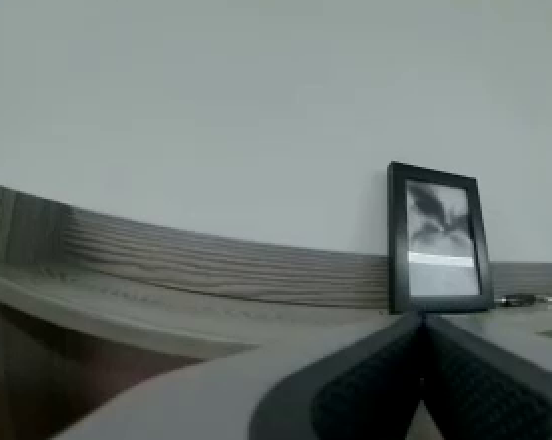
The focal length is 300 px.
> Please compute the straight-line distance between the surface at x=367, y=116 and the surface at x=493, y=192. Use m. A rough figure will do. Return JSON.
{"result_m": 0.18}
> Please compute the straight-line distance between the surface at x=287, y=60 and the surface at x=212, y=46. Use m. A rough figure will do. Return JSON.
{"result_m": 0.09}
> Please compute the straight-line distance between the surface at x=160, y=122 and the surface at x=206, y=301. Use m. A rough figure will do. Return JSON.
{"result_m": 0.18}
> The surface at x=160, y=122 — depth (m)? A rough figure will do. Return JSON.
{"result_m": 0.32}
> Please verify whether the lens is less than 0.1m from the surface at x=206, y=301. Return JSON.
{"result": false}
